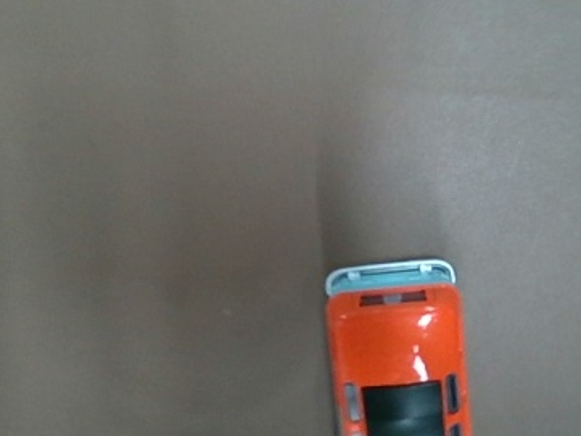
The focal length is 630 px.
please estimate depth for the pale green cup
This image doesn't seem to have a pale green cup in it.
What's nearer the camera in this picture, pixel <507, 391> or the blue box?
I can't spot any blue box.
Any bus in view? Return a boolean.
true
